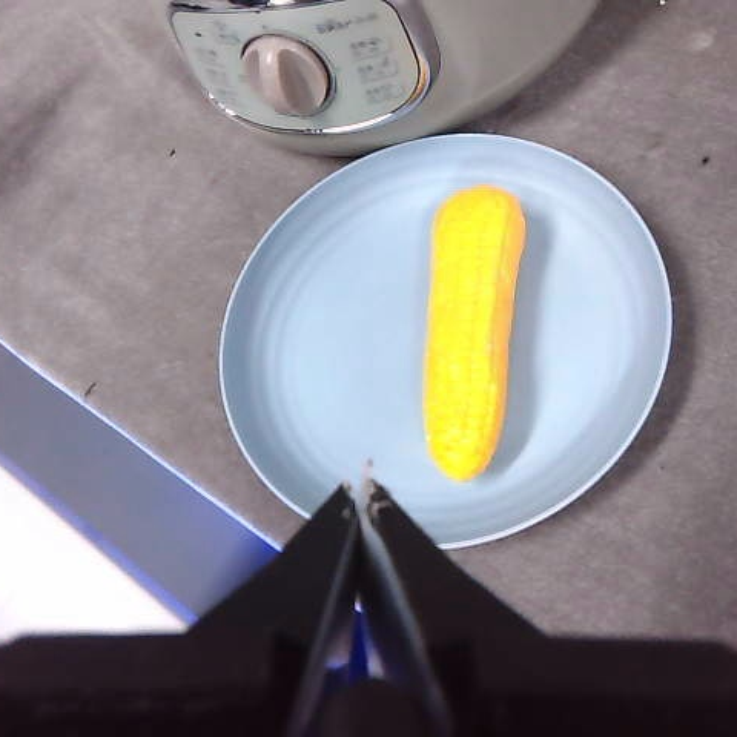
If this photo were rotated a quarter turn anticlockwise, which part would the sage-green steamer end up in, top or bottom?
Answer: top
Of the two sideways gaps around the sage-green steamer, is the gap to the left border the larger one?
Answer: yes
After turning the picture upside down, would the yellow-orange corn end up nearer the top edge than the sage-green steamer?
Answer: yes
